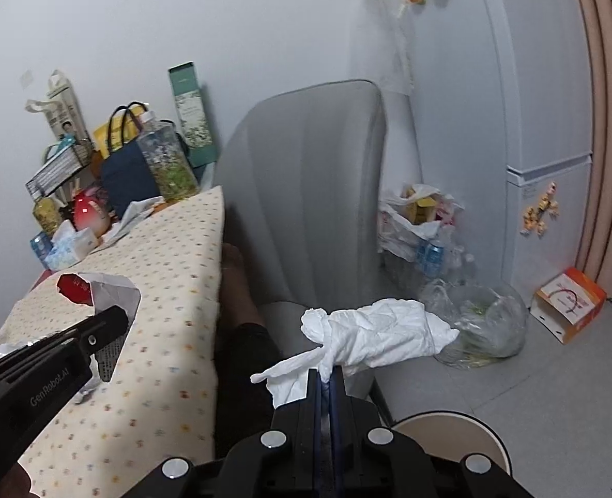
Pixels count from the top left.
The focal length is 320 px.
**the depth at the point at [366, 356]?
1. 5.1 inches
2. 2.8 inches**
1

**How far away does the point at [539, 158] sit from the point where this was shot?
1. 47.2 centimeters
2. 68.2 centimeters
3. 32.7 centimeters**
2

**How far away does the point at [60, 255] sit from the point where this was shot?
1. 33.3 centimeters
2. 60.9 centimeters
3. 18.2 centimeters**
2

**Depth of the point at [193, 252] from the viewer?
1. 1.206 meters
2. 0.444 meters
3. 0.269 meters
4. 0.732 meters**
2

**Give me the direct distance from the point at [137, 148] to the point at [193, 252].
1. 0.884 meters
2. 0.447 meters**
2

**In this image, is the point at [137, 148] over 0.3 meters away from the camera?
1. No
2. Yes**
2

